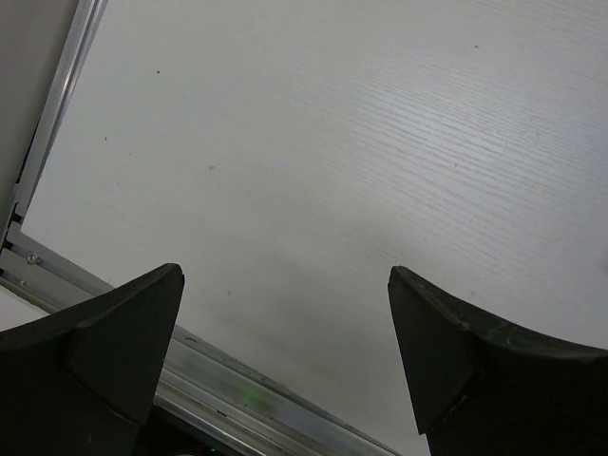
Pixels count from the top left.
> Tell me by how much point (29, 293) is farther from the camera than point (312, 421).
0.065 m
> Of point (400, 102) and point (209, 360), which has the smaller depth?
point (400, 102)
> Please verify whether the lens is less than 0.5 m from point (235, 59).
yep
